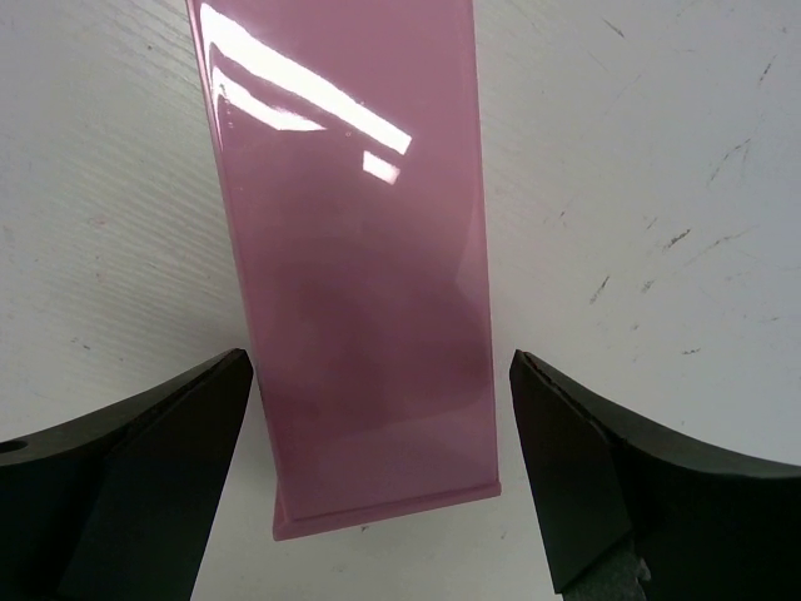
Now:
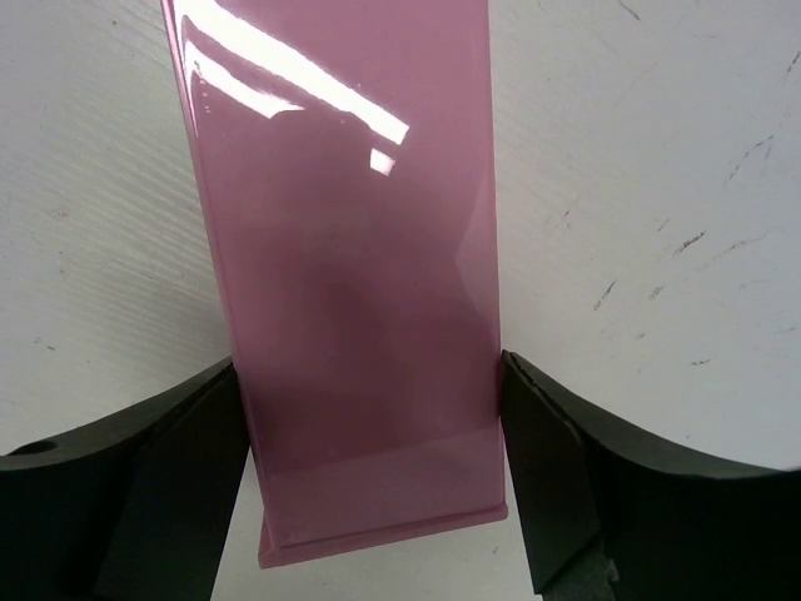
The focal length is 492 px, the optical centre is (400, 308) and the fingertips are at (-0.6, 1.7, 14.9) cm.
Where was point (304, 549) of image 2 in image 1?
[315, 522]
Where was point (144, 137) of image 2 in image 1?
[175, 150]
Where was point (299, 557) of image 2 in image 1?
[311, 530]
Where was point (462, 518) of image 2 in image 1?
[459, 495]
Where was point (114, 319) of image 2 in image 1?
[145, 320]
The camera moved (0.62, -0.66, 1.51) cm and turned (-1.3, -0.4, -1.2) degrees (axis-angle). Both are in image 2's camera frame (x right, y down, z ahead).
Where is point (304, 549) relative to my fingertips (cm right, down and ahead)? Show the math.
In image 1: (315, 522)
Lens distortion: small
With the camera's turn undone = (315, 522) rotated by (1.3, 0.4, 1.2) degrees = (315, 507)
Parallax in y = 507 - 549 = -42 px
Pixels from centre = 507 - 308 = 199 px
Depth = (focal length * move down - pixels from centre * move ahead) / parallax = (492 * (-0.66) - 199 * 1.51) / (-42) = (-324.72 - 300.49) / (-42) = -625.21 / (-42) = 14.9 cm
Right of the camera = (x - centre x) * depth / focal length = (304 - 400) * 14.9 / 492 = -2.9 cm
Down from the camera = (y - centre y) * depth / focal length = (549 - 308) * 14.9 / 492 = 7.3 cm
Offset = (right, down, depth) - fingertips = (-2.9, 7.3, 14.9) - (-0.6, 1.7, 14.9) = (-2.3, 5.6, 0.0) cm
Between the fingers? no
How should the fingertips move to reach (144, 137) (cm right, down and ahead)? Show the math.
In image 1: (175, 150)
Lens distortion: small
With the camera's turn undone = (175, 150) rotated by (1.3, 0.4, 1.2) degrees = (181, 133)
Parallax in x = 181 - 144 = 37 px
Pixels from centre = 181 - 400 = -219 px
Depth = (focal length * move right - pixels from centre * move ahead) / parallax = (492 * 0.62 - (-219) * 1.51) / 37 = (305.04 - (-330.69)) / 37 = 635.73 / 37 = 17.2 cm
Right of the camera ≈ -9.1 cm
Down from the camera ≈ -6.1 cm
Offset = (right, down, depth) - fingertips = (-9.1, -6.1, 17.2) - (-0.6, 1.7, 14.9) = (-8.5, -7.8, 2.3) cm
Between the fingers? no
